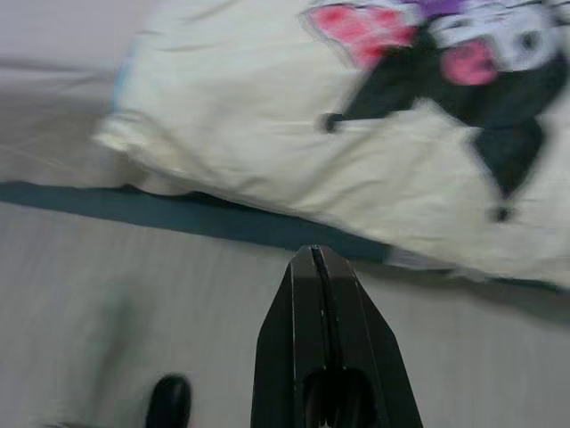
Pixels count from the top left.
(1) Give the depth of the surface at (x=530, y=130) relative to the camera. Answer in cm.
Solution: Looks like 27.9 centimetres.
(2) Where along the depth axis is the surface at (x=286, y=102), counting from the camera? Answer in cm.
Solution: 28.0 centimetres.
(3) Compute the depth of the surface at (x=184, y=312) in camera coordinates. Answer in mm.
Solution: It's about 701 millimetres away.
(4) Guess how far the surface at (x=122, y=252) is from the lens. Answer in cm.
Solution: Depth: 76.1 centimetres.
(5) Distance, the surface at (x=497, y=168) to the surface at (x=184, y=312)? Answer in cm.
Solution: Just about 60.0 centimetres.
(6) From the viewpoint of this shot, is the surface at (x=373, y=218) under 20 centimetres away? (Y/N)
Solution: N
